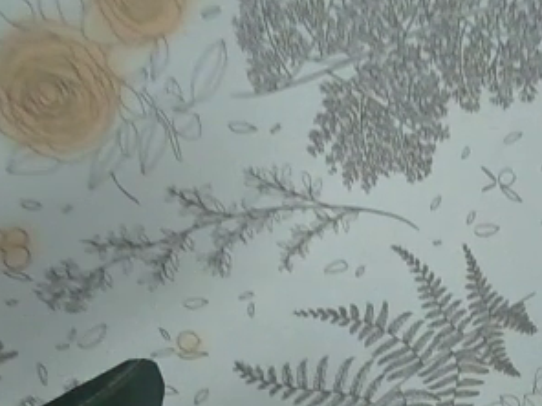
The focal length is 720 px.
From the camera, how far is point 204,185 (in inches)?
9.78

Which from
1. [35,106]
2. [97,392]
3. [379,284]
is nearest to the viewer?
[97,392]

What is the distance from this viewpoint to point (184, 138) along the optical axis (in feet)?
0.81

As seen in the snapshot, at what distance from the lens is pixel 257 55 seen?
0.806 ft

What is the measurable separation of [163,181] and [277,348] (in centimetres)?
7.1

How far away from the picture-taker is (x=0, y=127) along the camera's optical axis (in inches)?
9.34

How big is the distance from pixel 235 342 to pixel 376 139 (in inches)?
3.46

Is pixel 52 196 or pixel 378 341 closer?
pixel 52 196

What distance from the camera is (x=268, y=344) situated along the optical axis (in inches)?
10.19

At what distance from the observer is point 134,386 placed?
137mm

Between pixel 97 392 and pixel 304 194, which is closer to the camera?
pixel 97 392

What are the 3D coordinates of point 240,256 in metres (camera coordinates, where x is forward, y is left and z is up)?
(0.253, 0.010, -0.019)

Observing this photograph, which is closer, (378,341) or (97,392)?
(97,392)

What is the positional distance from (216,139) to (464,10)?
0.320 feet

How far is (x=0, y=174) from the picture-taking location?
9.40 inches

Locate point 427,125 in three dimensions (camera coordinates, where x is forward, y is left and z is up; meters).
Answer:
(0.258, -0.056, 0.028)

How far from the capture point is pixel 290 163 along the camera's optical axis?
252mm

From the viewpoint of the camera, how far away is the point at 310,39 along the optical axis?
248 mm

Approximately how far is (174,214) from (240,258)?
0.03 m

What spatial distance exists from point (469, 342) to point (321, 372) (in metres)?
0.06

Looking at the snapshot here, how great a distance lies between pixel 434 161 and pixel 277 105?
0.198 feet

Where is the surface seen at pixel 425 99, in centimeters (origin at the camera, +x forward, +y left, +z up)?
(25.6, -5.5, 3.7)

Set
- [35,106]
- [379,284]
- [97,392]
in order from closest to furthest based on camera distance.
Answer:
[97,392]
[35,106]
[379,284]
